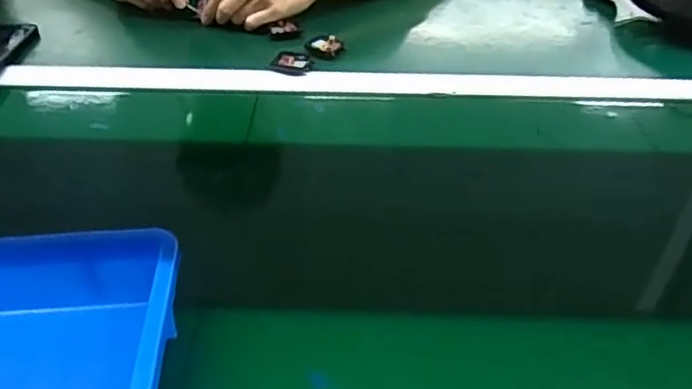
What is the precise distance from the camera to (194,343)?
401 mm

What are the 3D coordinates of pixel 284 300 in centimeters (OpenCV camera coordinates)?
(-11.4, 19.7, 108.5)

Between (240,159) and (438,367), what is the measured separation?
72.6 cm

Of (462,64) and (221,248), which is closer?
(462,64)

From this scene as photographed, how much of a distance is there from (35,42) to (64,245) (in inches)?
19.39

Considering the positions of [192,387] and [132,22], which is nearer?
[192,387]

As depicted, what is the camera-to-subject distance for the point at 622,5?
867 millimetres

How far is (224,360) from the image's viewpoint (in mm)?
392

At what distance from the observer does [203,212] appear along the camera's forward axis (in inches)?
40.16

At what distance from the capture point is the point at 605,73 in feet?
2.352

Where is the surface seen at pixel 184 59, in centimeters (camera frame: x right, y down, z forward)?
(-21.1, -17.6, 76.2)

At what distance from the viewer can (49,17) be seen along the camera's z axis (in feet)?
2.673

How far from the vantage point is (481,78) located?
70.1 cm

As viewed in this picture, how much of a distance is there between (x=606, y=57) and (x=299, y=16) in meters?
0.402

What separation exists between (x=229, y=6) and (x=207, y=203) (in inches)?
15.01

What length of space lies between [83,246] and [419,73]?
0.454m

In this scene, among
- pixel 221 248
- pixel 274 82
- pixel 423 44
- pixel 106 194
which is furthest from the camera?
pixel 221 248

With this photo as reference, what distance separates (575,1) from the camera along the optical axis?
0.899 metres

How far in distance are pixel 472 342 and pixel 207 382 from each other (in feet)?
0.588

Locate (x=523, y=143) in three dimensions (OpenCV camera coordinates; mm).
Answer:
(188, -54, 617)

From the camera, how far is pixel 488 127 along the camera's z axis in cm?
63.1

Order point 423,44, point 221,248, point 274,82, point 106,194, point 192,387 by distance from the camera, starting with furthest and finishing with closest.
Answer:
point 221,248 > point 106,194 > point 423,44 > point 274,82 > point 192,387
